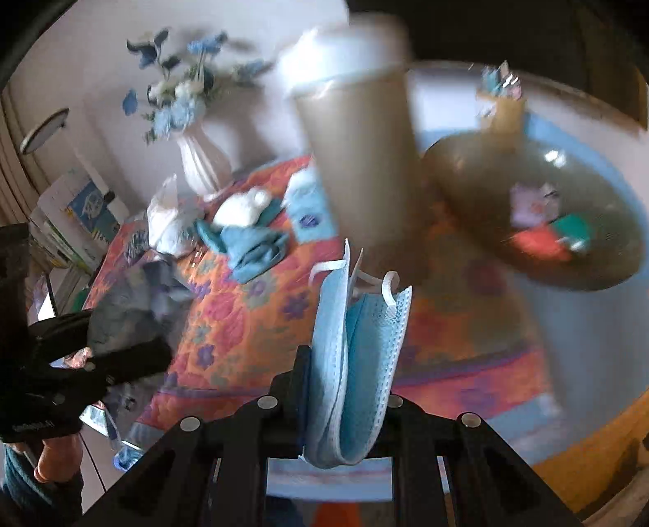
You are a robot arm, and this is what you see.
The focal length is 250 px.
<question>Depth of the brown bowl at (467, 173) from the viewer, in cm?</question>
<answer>approximately 27.4 cm</answer>
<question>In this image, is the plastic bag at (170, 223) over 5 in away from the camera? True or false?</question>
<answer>true</answer>
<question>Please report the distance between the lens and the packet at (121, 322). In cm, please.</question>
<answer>approximately 9.5 cm</answer>
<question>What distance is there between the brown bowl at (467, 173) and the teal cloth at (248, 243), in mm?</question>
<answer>approximately 282 mm</answer>
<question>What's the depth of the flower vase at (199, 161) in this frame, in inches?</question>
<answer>approximately 16.3 in</answer>
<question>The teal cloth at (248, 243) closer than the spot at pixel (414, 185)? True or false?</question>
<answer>false</answer>
